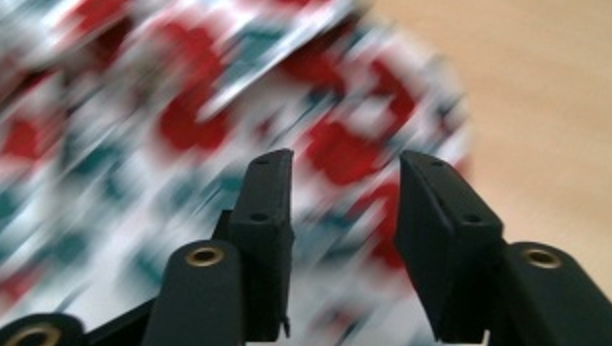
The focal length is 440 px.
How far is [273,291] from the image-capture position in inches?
3.03

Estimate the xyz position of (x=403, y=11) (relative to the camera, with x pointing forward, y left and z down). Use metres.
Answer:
(0.219, -0.050, -0.083)

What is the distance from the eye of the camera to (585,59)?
20.9 centimetres

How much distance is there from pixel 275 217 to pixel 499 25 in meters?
0.194

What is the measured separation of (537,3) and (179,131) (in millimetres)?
198

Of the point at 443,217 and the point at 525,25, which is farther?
the point at 525,25

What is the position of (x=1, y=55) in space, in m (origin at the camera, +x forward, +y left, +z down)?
(0.185, 0.132, -0.051)

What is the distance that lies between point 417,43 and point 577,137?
8.2cm

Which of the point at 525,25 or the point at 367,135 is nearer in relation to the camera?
the point at 367,135

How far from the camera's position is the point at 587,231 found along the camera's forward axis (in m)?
0.163

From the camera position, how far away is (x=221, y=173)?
6.53 inches

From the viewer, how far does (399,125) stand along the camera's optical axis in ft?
0.594

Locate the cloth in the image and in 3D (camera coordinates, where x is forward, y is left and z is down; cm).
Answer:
[135,105], at (17.9, 7.1, -2.8)

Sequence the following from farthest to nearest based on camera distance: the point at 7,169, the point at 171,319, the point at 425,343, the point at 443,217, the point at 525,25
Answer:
the point at 525,25, the point at 7,169, the point at 425,343, the point at 443,217, the point at 171,319

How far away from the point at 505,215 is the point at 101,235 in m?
0.147

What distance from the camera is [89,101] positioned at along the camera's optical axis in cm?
18.0

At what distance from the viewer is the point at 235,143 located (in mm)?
173

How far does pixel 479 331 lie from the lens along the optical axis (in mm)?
79
